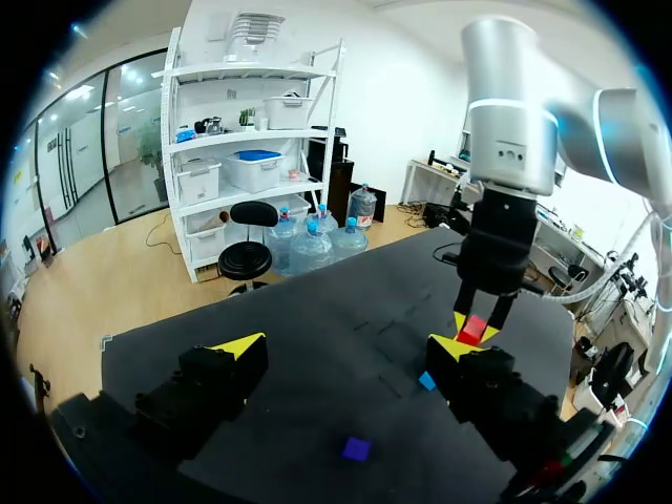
The distance separating the surface at column 427, row 185 and the surface at column 323, row 176 is roughly 1.97 metres.
The picture puts the surface at column 453, row 82 at a depth of 2.00 metres.
The camera's distance to the surface at column 270, row 394 comes out to 0.27 metres.
The surface at column 427, row 185 has a depth from the camera of 2.96 metres.
Checking the surface at column 323, row 176 against the surface at column 242, row 257, the farther from the camera turns out to be the surface at column 323, row 176.
The distance between the lens and the surface at column 394, row 257 is 0.61 metres.
